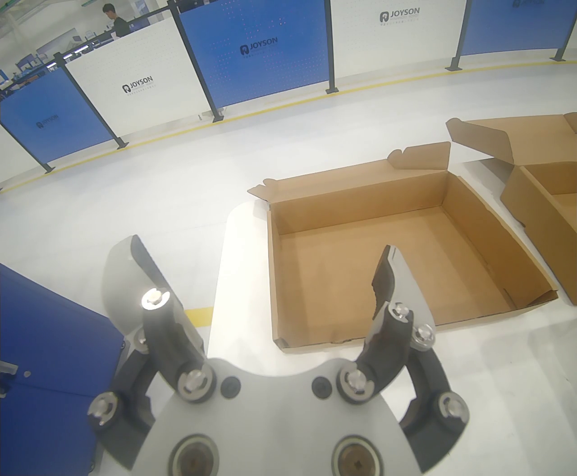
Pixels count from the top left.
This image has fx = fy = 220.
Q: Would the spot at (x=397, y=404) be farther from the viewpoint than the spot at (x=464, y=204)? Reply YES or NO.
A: NO
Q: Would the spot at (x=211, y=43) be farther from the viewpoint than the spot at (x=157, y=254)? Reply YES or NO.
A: YES
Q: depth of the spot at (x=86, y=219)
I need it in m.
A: 2.05
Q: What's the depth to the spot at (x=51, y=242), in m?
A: 1.93
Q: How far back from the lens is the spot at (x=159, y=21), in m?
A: 2.10
